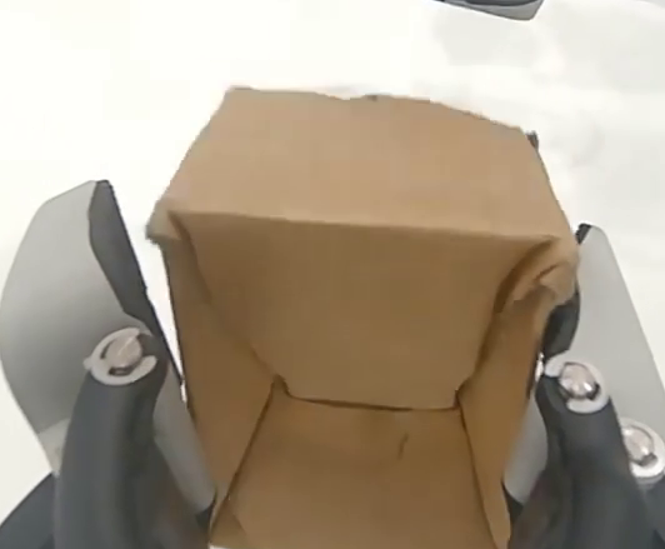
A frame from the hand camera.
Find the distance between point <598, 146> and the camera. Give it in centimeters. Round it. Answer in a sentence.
The camera is 38 cm from point <598, 146>.
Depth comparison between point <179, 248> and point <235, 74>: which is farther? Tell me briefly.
Point <235, 74>, I'd say.
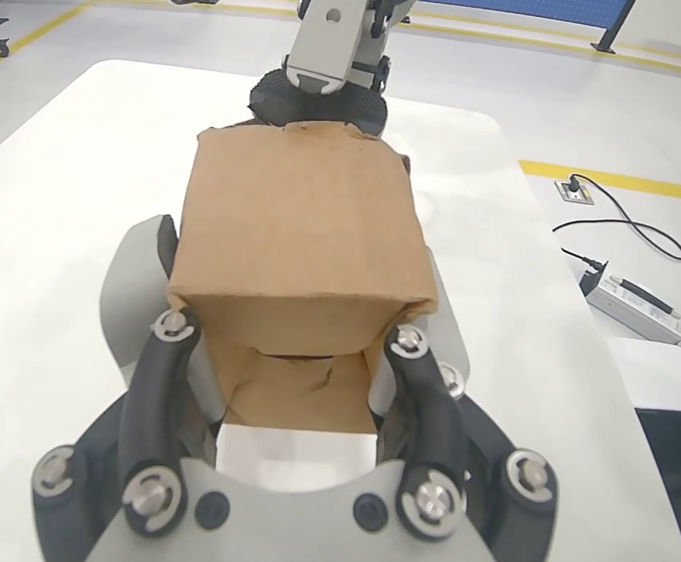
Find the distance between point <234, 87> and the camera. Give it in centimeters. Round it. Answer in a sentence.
The camera is 48 cm from point <234, 87>.
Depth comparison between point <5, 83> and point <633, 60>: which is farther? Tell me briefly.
Point <633, 60>, I'd say.
